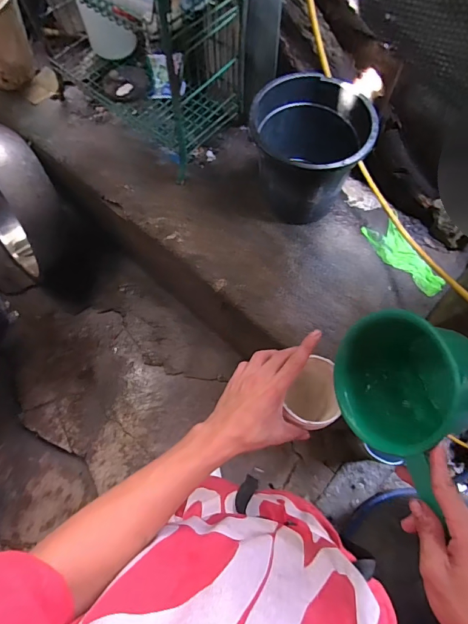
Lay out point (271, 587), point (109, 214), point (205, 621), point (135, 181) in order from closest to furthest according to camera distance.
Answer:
1. point (205, 621)
2. point (271, 587)
3. point (135, 181)
4. point (109, 214)

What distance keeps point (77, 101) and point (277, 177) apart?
836mm

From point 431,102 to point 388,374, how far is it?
0.784m

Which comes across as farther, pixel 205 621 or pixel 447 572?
pixel 447 572

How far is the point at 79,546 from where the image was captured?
0.335 meters

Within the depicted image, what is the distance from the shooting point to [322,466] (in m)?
1.314

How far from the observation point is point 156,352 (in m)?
1.499

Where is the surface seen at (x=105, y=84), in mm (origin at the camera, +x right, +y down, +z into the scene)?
(-400, -706, 1182)

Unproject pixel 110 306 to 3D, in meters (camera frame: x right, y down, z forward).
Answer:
(-0.509, -0.024, 1.570)

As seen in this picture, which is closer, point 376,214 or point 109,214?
point 376,214

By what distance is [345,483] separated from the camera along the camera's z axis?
1286mm

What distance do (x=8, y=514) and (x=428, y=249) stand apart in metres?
1.609

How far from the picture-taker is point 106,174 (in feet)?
3.937

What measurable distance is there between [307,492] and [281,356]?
98.5 cm

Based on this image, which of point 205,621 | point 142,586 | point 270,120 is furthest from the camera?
point 270,120

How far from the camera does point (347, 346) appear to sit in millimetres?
473

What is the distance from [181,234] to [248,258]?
0.693 ft

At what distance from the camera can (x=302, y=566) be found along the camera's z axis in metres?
0.387

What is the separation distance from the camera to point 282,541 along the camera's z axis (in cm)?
40.7

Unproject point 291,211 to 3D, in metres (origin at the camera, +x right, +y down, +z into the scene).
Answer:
(0.158, -0.275, 1.042)

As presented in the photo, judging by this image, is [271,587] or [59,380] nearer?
[271,587]

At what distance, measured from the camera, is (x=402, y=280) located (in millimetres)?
1034

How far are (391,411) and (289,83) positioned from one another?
2.843 feet
